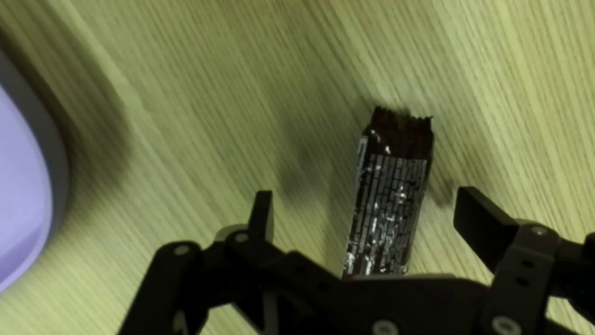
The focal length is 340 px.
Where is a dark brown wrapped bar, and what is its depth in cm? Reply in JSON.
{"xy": [388, 204], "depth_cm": 14.7}
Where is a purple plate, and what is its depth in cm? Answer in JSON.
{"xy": [23, 177], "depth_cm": 17.0}
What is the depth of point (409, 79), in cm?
15.5
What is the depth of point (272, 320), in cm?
9.7
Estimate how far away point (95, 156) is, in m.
0.169
